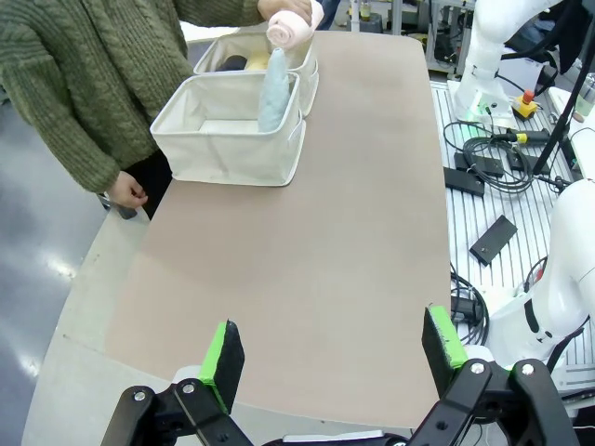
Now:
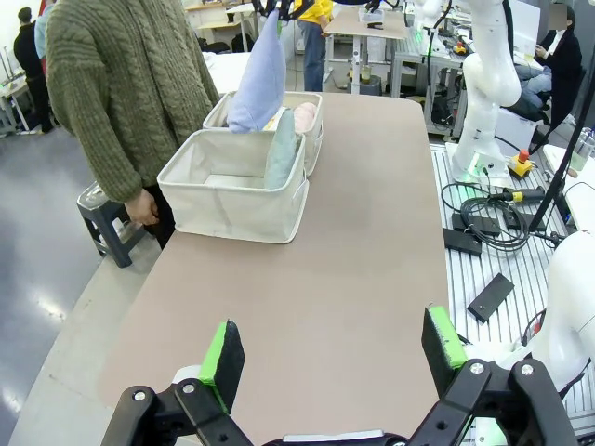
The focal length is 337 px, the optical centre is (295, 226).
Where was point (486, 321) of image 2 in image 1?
[489, 265]
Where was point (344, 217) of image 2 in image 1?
[342, 158]
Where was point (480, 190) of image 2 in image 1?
[483, 130]
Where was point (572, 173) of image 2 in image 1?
[577, 117]
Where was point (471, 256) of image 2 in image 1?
[474, 197]
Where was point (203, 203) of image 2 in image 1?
[197, 150]
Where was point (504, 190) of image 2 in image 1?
[508, 130]
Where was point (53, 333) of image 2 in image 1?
[64, 292]
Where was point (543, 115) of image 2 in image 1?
[549, 57]
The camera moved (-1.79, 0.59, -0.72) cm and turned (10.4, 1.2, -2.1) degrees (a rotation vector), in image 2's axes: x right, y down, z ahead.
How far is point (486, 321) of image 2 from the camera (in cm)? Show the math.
Match in image 1: (489, 265)
Lens distortion: too large to triangulate
Depth by eye: about 68.1 cm
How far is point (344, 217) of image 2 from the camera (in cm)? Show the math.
Match in image 1: (342, 158)
Lens distortion: small
Corrected for the turn = (342, 158) rotated by (-10.4, -1.2, 2.1) degrees = (335, 222)
Parallax in x = 335 - 344 = -9 px, too small to triangulate
Depth by eye: about 74.0 cm
